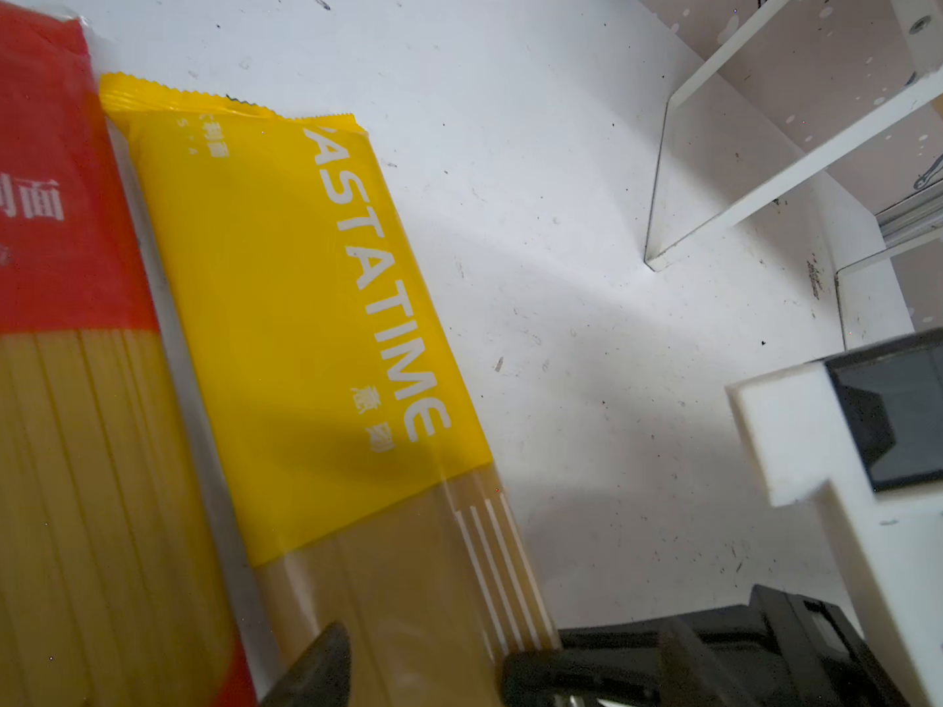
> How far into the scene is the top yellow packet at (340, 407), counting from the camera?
14.4 cm.
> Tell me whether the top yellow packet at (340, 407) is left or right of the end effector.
Left.
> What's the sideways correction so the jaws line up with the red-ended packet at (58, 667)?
9.5 cm to the left.
